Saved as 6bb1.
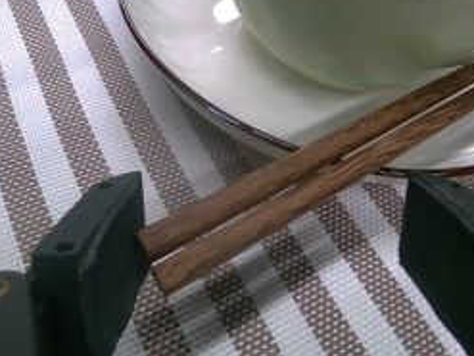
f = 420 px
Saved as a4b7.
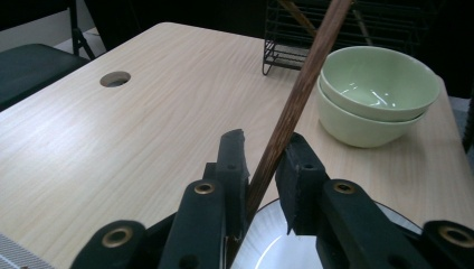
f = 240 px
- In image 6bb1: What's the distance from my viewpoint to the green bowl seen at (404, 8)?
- 104 millimeters.
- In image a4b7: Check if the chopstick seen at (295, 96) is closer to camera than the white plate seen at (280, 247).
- Yes.
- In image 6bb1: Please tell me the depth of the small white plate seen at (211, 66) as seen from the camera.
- 165 millimeters.
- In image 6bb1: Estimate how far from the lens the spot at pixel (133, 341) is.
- 117 millimeters.
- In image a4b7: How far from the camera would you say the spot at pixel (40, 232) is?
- 225 millimeters.
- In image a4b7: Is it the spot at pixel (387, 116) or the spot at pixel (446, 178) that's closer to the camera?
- The spot at pixel (387, 116).
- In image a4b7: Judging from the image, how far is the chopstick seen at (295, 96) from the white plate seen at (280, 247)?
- 160 millimeters.
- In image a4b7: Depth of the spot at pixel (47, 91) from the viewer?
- 383 millimeters.
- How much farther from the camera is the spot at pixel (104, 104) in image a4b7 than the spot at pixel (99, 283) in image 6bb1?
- 289 millimeters.
